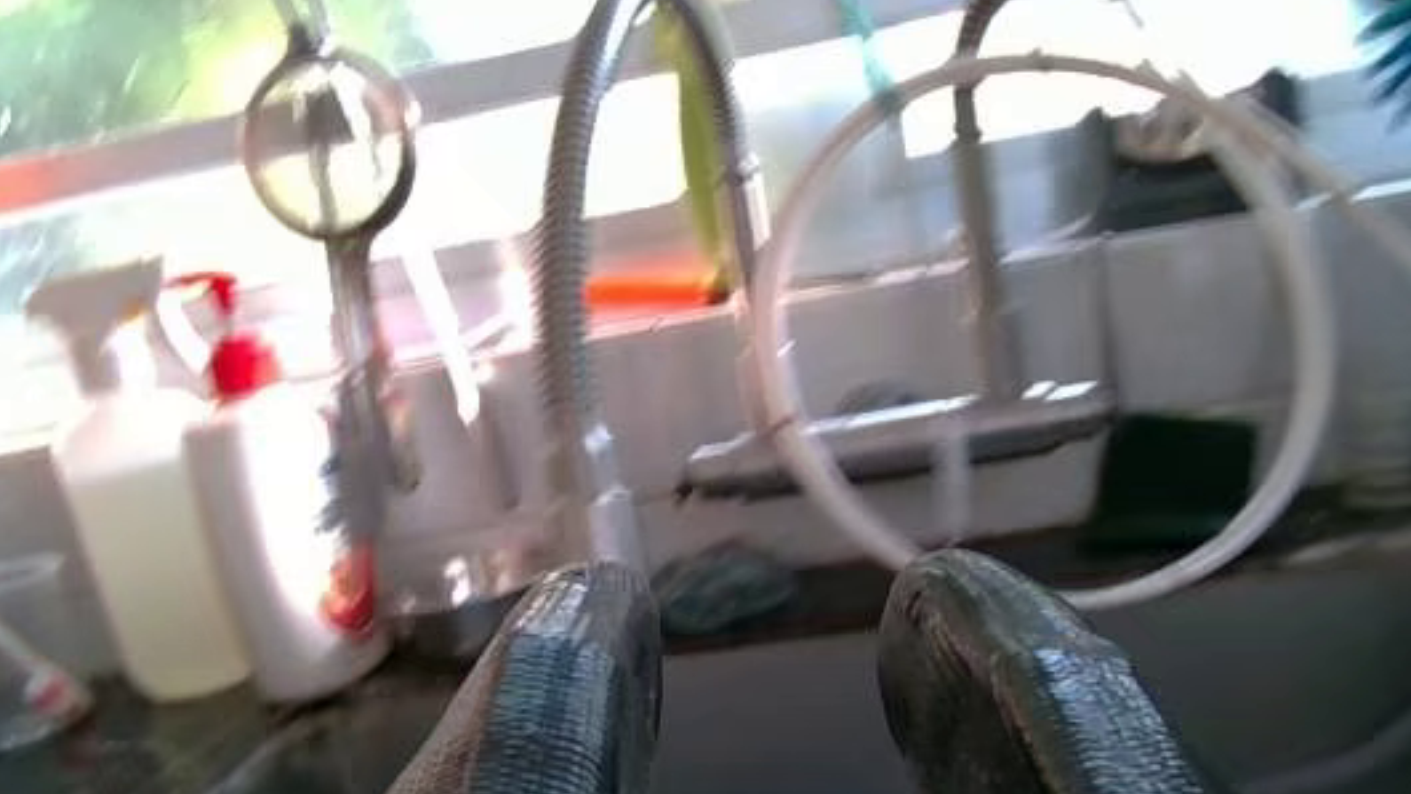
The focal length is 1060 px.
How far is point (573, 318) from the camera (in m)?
0.30
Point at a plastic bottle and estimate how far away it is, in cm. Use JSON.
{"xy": [121, 454], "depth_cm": 47.1}
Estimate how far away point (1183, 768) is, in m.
0.06
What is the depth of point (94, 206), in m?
0.51
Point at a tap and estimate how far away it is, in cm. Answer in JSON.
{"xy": [595, 526], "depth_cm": 28.6}
